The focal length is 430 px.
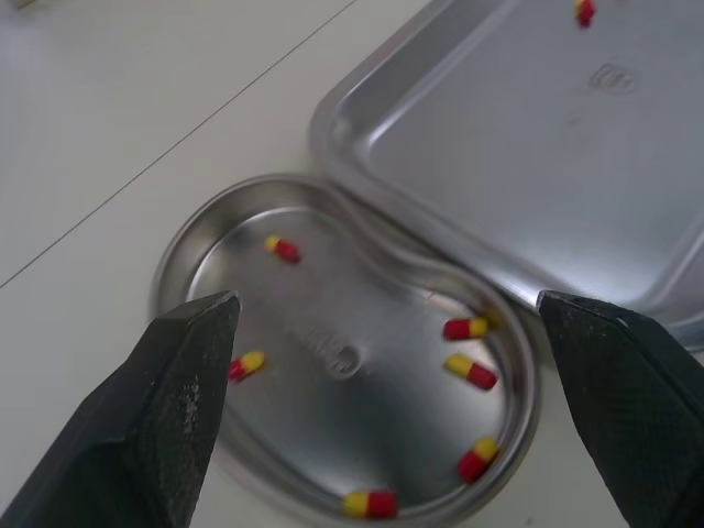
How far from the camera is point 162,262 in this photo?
22.3 centimetres

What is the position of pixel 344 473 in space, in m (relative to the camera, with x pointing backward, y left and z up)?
(-0.169, 0.005, -0.082)

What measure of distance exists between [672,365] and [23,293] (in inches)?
11.55

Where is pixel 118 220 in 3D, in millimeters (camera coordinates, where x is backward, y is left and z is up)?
(-252, 140, 26)

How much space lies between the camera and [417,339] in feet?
0.62

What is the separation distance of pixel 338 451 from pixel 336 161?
0.14 m

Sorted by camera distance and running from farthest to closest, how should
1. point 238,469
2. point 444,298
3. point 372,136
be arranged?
point 372,136 > point 444,298 > point 238,469

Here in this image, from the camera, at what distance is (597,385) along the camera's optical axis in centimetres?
7.5

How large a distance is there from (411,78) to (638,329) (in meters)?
0.22

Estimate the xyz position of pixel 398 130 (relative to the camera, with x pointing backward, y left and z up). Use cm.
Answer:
(-24.5, -2.4, 7.6)

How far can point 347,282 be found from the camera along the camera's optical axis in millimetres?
208

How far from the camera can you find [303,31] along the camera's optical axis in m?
0.32

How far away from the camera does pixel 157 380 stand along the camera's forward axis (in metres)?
0.06

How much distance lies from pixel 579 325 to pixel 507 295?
3.62 inches

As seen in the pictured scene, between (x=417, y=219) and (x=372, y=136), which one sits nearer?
(x=417, y=219)

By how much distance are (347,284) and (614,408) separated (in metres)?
0.15

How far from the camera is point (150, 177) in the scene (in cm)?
26.5

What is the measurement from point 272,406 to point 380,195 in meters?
0.11

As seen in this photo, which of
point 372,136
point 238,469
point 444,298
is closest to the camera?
point 238,469

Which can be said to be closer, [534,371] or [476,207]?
[534,371]

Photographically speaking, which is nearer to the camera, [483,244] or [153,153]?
[483,244]

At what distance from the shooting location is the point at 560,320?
89mm

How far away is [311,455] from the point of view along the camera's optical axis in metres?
0.17
